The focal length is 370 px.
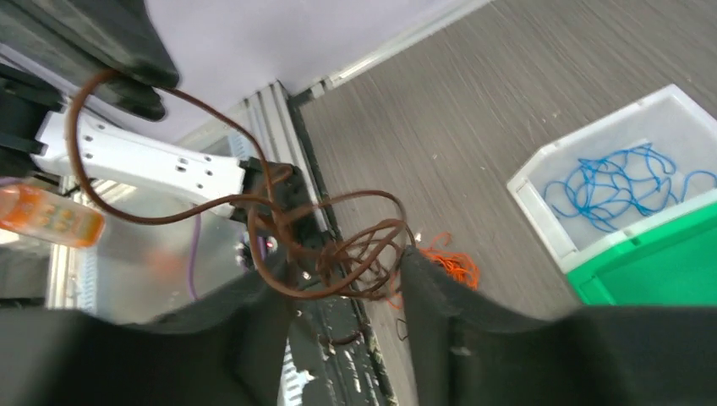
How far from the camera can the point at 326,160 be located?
59.4 centimetres

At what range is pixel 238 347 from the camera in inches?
2.85

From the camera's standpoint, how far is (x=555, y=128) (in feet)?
1.56

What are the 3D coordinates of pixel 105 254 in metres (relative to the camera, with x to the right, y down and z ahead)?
(-0.483, 0.090, 0.703)

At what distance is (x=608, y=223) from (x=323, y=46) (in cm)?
53.9

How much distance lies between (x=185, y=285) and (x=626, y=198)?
0.63 meters

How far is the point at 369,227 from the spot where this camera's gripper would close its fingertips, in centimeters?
37.3

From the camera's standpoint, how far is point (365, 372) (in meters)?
0.45

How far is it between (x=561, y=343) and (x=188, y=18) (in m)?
0.67

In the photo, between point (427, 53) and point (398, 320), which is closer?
point (398, 320)

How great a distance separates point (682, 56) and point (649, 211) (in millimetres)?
219

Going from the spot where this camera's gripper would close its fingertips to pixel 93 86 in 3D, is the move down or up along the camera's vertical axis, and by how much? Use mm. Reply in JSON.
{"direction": "up", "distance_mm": 45}

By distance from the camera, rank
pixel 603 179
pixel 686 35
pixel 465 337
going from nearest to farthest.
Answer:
pixel 465 337
pixel 603 179
pixel 686 35

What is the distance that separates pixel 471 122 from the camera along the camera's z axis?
523mm

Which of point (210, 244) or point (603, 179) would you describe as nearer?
point (603, 179)

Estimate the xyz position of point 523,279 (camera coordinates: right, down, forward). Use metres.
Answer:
(0.197, 0.083, 0.422)

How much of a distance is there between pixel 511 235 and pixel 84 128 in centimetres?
48.7

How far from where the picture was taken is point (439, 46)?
59.6cm

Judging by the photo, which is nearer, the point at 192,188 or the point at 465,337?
the point at 465,337

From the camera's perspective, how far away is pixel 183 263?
2.036 feet

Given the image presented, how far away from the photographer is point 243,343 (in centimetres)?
7.6

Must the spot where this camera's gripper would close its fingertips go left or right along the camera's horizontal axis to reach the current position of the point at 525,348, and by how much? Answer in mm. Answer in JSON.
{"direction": "right", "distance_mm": 24}

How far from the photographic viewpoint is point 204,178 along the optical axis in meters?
0.41

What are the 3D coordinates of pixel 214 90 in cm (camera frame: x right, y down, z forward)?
(-26.3, -22.0, 68.6)

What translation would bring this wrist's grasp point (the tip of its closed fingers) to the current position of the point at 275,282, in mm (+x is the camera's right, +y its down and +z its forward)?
(-19, 3, -46)

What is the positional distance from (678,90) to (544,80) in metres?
0.17

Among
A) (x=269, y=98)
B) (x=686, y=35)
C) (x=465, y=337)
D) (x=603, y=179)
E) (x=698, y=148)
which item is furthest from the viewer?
(x=269, y=98)
